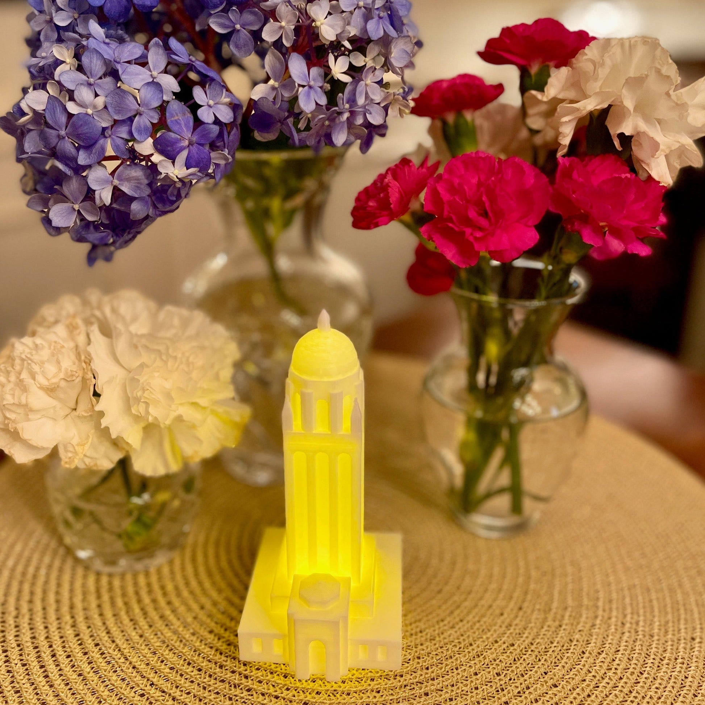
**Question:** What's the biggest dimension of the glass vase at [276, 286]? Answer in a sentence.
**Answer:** The estimated length of the glass vase at [276, 286] is 18.0 centimetres.

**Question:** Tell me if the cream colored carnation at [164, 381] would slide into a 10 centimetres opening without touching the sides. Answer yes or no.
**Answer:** yes

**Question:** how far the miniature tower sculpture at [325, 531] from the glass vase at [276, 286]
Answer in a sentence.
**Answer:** A string stretched from the miniature tower sculpture at [325, 531] to the glass vase at [276, 286] would measure 16.1 centimetres.

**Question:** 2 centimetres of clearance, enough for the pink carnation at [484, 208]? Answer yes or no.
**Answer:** no

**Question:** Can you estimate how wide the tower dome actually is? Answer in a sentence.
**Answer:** The tower dome is roughly 2.5 centimetres across.

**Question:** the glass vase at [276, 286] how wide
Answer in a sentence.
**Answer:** The width across the glass vase at [276, 286] works out to 9.6 centimetres.

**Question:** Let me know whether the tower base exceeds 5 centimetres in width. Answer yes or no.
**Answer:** yes

